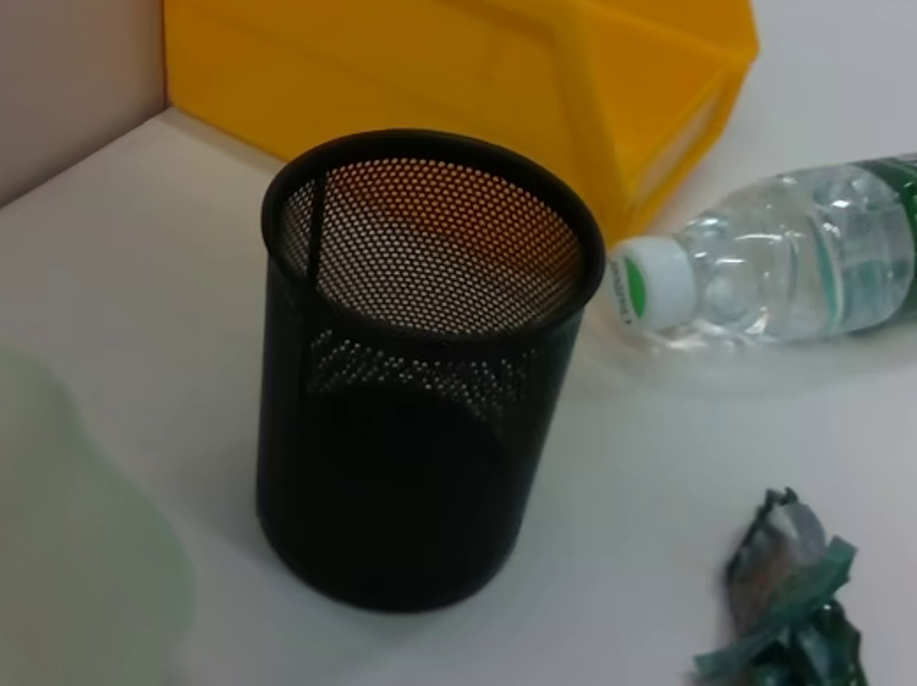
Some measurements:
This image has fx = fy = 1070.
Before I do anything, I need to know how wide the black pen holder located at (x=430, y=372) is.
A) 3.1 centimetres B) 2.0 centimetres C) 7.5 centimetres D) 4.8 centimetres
C
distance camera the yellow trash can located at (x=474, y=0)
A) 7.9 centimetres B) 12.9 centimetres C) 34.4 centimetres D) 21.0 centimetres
C
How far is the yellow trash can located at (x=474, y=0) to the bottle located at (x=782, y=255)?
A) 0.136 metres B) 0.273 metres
A
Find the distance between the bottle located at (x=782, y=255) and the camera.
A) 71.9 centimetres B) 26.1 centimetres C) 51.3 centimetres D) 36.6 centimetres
D
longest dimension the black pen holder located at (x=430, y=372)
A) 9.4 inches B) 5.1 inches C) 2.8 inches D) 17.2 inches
B
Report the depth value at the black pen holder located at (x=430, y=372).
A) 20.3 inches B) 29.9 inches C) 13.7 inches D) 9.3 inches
D
